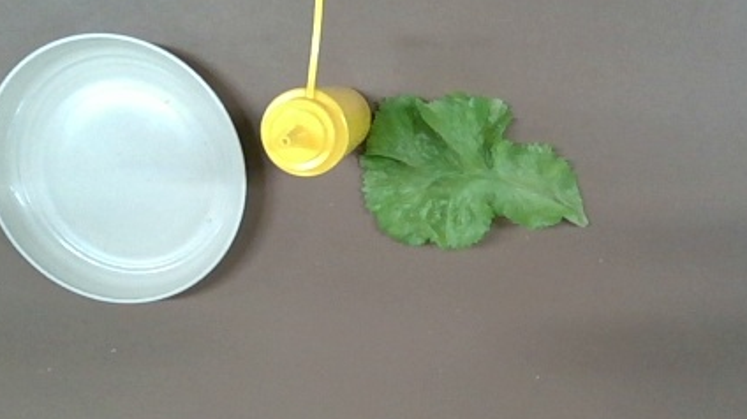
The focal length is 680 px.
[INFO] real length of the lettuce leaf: 5.9 in
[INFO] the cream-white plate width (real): 7.8 in
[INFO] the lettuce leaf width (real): 4.1 in
